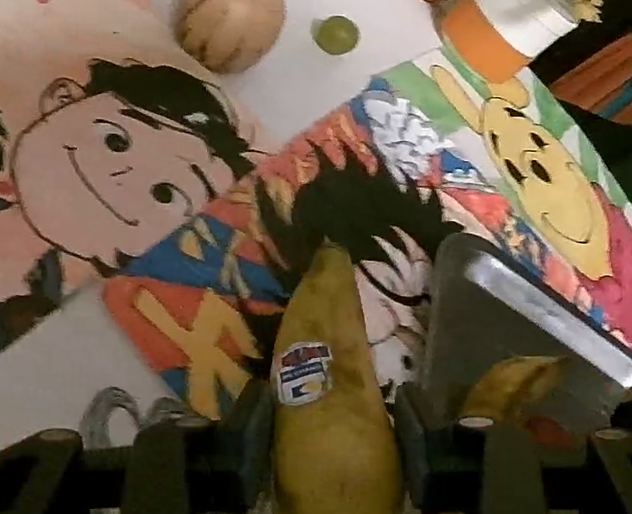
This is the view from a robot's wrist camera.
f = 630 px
**Question:** Tell me: the spot at pixel (44, 85) or the spot at pixel (196, 24), which is nearer the camera? Reply in plain English.
**Answer:** The spot at pixel (44, 85) is the nearer one.

**Question:** Which is nearer to the camera, would you say: the spot at pixel (474, 367) or the spot at pixel (66, 383)? Reply in plain English.
**Answer:** That would be the spot at pixel (66, 383).

**Question:** Relative to the spot at pixel (183, 412), how far back does the spot at pixel (178, 153) sit in centimetres? Reply in plain English.
**Answer:** I'd say 6.2 cm.

**Question:** Distance from camera to the spot at pixel (589, 382): does it exceed 20 cm? Answer yes or no.
**Answer:** Yes

**Question:** Determine the distance from the spot at pixel (196, 24) to the spot at pixel (589, 382). (Unit: centimetres) Reply in plain English.
**Answer:** approx 29.6 cm

